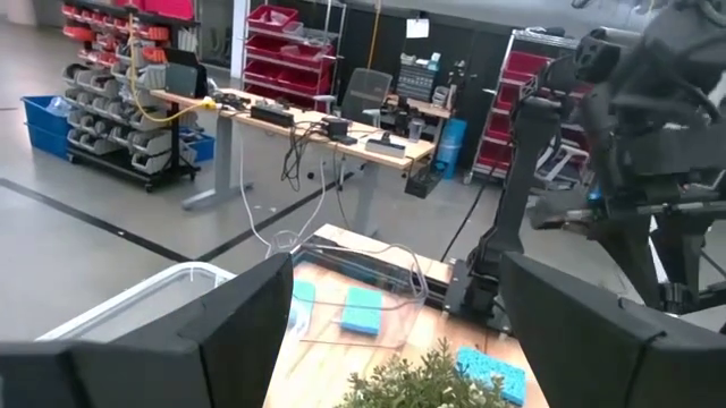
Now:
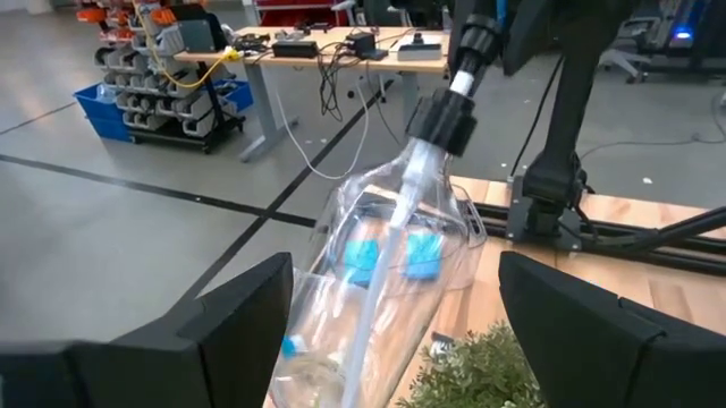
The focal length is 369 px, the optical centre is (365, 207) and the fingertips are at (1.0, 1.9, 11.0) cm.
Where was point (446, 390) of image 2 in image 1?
[376, 402]
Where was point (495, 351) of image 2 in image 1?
[432, 371]
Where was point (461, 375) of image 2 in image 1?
[394, 388]
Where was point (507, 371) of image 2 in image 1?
[442, 388]
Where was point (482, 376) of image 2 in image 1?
[416, 392]
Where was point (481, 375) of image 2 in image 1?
[415, 390]
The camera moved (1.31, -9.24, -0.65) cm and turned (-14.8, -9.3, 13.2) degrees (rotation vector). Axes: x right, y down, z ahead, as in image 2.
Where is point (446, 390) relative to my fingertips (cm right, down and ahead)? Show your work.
Match in image 1: (376, 402)
Lens distortion: small
Without the rotation = (376, 402) rotated by (14.8, 9.3, -13.2) degrees = (464, 283)
Parallax in y = 283 - 390 = -107 px
Pixels from centre = 283 - 207 = 76 px
Depth = (focal length * move down - pixels from centre * move ahead) / parallax = (369 * (-9.24) - 76 * (-0.65)) / (-107) = (-3409.56 - (-49.4)) / (-107) = -3360.16 / (-107) = 31.4 cm
Right of the camera ≈ 6.9 cm
Down from the camera ≈ 15.8 cm
Offset = (right, down, depth) - fingertips = (6.9, 15.8, 31.4) - (1.0, 1.9, 11.0) = (5.9, 13.9, 20.4) cm
Between the fingers? no
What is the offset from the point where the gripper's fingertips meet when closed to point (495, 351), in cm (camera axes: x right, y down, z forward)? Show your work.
Match in image 1: (432, 371)
Lens distortion: small
Without the rotation = (432, 371) rotated by (14.8, 9.3, -13.2) degrees = (514, 247)
Parallax in y = 247 - 351 = -104 px
Pixels from centre = 247 - 207 = 40 px
Depth = (focal length * move down - pixels from centre * move ahead) / parallax = (369 * (-9.24) - 40 * (-0.65)) / (-104) = (-3409.56 - (-26)) / (-104) = -3383.56 / (-104) = 32.5 cm
Right of the camera ≈ 11.5 cm
Down from the camera ≈ 12.9 cm
Offset = (right, down, depth) - fingertips = (11.5, 12.9, 32.5) - (1.0, 1.9, 11.0) = (10.5, 11.0, 21.5) cm
Between the fingers? no
